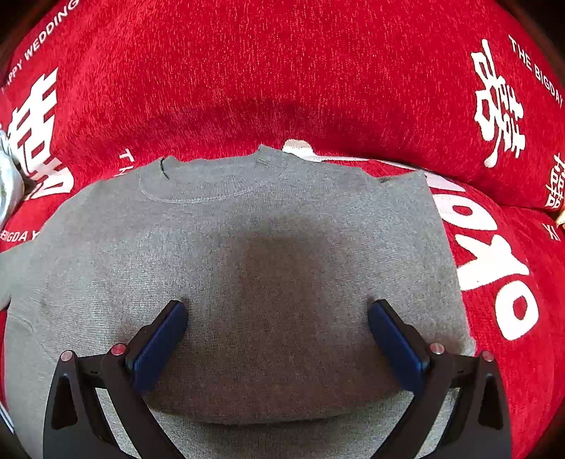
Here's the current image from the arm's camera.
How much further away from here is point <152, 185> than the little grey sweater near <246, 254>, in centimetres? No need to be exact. Something like 6 centimetres.
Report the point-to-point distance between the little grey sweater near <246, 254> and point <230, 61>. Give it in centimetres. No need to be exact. I get 18 centimetres.
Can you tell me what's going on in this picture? A gripper with two black fingers and dark blue pads is reaching toward a grey garment lying on red fabric printed with white lettering and characters.
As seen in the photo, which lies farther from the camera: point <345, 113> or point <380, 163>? Point <380, 163> sits farther back.
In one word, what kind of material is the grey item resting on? Fabric
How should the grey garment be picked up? Pinch a fold of the fabric gently and lift it slowly so it doesn't slip or snag.
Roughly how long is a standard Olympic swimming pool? 50 metres
